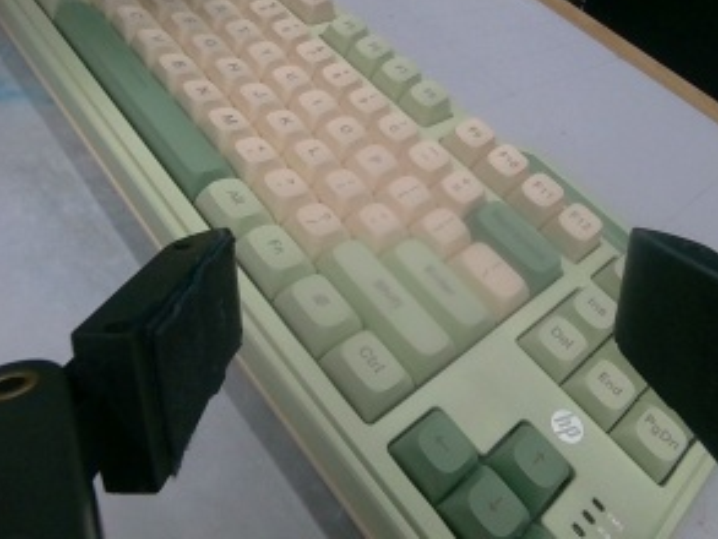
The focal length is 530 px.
Prompt: Which side of the image centre has room free of the keyboard at x=471, y=412, left or right?
Response: left

Prompt: If this photo were rotated 180 degrees, which side would the keyboard at x=471, y=412 be on, right or left?
Response: left

